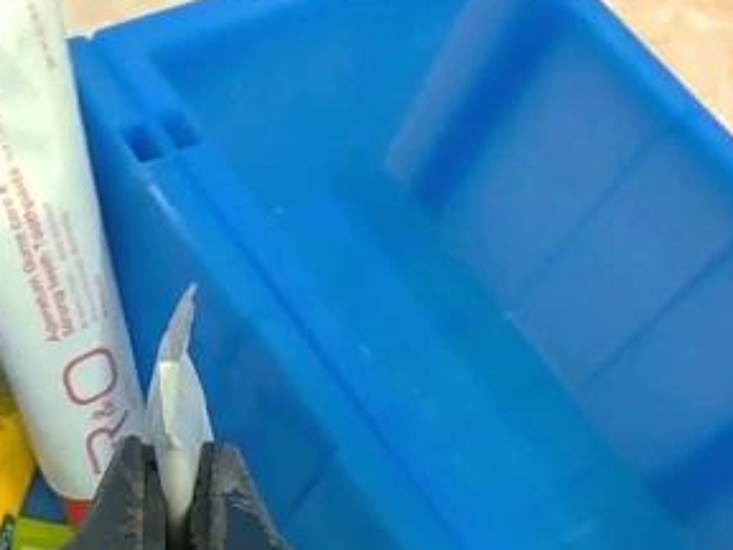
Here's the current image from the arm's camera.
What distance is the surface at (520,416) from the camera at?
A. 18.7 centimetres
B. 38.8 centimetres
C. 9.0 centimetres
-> B
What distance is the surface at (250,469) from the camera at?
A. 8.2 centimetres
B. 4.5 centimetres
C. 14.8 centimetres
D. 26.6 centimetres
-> D
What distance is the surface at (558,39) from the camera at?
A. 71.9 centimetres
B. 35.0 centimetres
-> B
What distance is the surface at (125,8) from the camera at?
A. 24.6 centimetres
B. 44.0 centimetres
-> B
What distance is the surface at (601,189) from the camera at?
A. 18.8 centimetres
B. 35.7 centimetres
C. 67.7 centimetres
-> B
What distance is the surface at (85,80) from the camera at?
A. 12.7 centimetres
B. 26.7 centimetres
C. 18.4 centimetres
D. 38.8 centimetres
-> B
